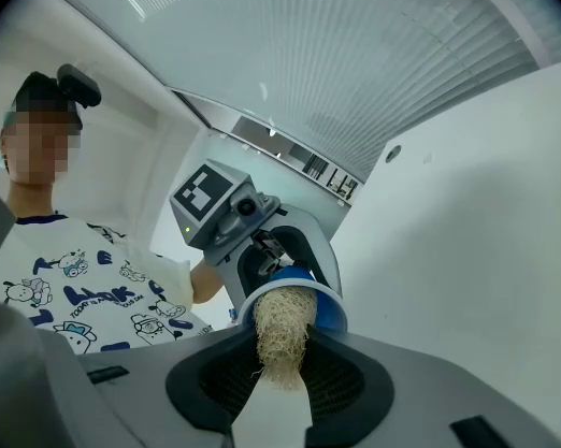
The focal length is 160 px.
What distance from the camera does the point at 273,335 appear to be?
8.2cm

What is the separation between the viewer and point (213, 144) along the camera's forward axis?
182.7 cm

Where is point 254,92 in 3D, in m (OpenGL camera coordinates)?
(-0.132, 0.659, -0.701)

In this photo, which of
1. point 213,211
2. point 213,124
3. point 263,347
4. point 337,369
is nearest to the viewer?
point 337,369

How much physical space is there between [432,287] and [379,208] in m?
0.236

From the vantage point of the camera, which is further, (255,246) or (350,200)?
(350,200)

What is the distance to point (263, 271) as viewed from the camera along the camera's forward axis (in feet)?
0.584

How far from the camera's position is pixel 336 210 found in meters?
1.861

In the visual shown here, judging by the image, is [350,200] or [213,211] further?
[350,200]

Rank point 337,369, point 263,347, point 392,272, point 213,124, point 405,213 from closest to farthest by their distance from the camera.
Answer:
point 337,369 < point 263,347 < point 392,272 < point 405,213 < point 213,124

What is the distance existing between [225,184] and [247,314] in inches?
4.82

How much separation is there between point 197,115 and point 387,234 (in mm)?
2003

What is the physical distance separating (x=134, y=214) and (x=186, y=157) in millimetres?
1209

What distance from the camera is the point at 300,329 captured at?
84 millimetres

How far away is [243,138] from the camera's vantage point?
74.45 inches

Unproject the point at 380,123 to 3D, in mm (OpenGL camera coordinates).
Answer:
(351, 368, -479)

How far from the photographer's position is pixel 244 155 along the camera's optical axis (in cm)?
183.1

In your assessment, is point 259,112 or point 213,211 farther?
point 259,112

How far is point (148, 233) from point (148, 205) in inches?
15.84

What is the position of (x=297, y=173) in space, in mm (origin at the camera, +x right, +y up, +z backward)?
(189, 585, -1839)

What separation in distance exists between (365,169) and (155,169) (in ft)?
8.242

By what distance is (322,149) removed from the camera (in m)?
0.940

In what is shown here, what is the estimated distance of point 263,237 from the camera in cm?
17.3
